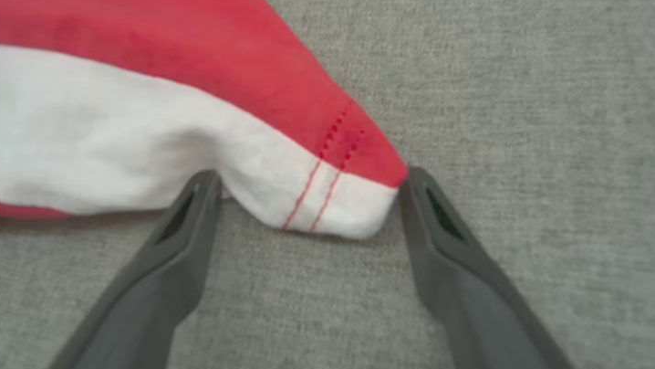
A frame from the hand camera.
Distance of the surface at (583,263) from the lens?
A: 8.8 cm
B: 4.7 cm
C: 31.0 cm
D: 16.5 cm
A: 8.8 cm
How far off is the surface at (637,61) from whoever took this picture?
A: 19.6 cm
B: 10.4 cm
B: 10.4 cm
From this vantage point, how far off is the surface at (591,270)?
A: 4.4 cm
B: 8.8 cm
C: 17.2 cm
B: 8.8 cm
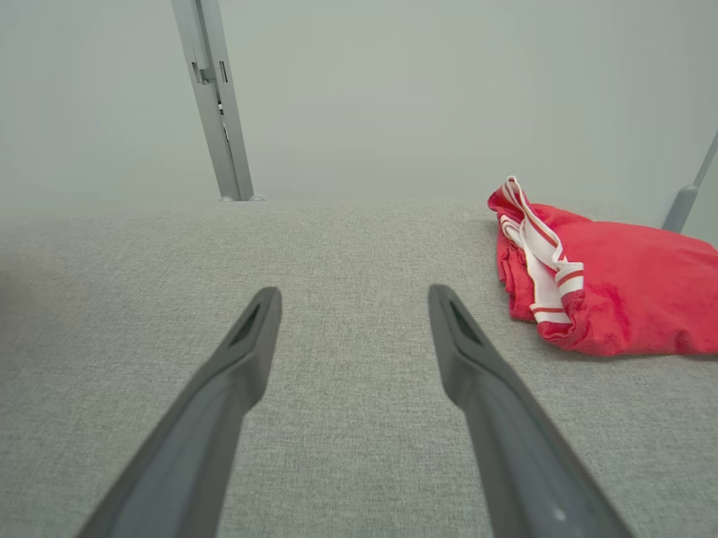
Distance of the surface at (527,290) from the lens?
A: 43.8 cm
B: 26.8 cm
B: 26.8 cm
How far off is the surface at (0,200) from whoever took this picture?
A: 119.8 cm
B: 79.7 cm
B: 79.7 cm
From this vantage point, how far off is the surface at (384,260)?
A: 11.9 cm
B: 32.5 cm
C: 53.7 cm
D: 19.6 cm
B: 32.5 cm
